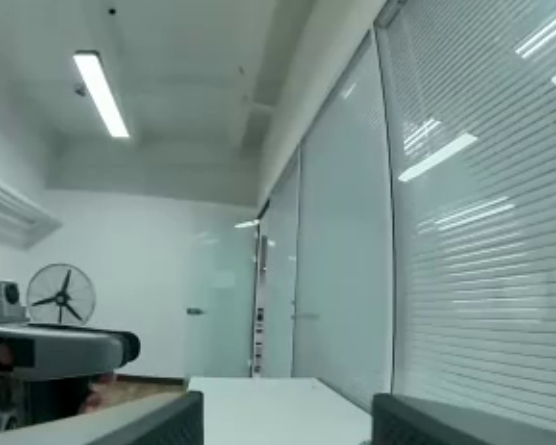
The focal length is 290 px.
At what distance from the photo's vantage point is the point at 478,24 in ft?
1.752

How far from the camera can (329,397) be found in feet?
3.109

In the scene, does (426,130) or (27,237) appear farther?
(27,237)

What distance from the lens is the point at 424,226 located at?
0.729m

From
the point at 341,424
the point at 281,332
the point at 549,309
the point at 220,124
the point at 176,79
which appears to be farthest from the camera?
the point at 220,124

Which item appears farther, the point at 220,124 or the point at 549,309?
the point at 220,124

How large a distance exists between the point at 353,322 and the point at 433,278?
1.559 feet

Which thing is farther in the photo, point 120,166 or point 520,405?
point 120,166

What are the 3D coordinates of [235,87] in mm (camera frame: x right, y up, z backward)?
(-466, 1470, -3061)

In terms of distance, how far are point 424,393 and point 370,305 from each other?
367 millimetres

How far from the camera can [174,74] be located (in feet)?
9.483

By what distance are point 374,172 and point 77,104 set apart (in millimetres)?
3770

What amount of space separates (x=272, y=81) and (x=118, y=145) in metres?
2.450

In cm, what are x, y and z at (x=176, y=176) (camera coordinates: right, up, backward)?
(-142.8, 65.8, -400.1)

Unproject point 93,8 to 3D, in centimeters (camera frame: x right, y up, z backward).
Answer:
(-159.4, 186.5, -203.1)

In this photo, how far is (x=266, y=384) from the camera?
1.099 metres

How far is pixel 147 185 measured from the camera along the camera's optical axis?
3902 millimetres

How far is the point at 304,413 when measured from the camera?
79.8 cm

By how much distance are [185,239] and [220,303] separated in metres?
0.974

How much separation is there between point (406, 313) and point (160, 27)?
2.938 m

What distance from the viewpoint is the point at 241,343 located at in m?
3.685

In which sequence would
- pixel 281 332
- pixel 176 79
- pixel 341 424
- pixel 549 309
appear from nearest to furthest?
1. pixel 549 309
2. pixel 341 424
3. pixel 281 332
4. pixel 176 79

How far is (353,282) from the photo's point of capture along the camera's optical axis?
1.107m
